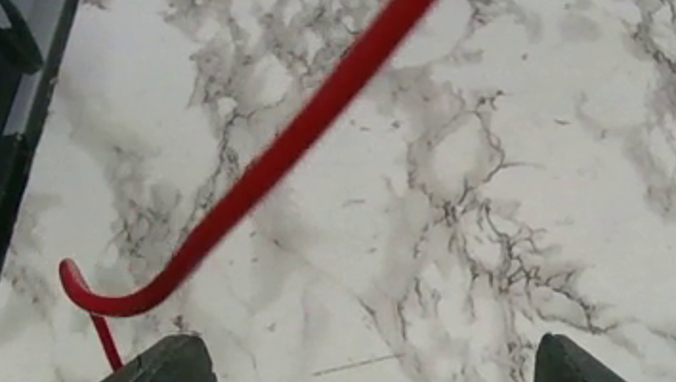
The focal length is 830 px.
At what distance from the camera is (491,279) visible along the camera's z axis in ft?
1.004

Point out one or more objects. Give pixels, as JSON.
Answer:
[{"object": "red cable", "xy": [346, 67]}]

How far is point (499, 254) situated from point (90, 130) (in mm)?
208

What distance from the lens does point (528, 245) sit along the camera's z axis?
31.7cm

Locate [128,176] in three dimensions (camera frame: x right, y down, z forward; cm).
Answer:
(-9.2, -0.6, 37.7)

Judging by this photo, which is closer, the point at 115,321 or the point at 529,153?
the point at 115,321

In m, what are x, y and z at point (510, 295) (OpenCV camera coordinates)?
(0.064, 0.038, 0.300)

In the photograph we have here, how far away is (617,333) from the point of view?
281 millimetres

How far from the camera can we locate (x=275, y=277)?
320mm

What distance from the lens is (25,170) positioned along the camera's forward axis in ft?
1.286

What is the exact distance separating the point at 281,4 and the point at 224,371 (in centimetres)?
25.0

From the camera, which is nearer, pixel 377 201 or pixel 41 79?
pixel 377 201

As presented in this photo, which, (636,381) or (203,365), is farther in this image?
(636,381)

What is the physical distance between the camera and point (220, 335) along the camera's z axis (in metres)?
0.302

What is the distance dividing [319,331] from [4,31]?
0.858 feet

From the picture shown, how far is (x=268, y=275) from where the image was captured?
0.321 metres

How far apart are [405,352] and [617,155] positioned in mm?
136

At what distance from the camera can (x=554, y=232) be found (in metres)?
0.320
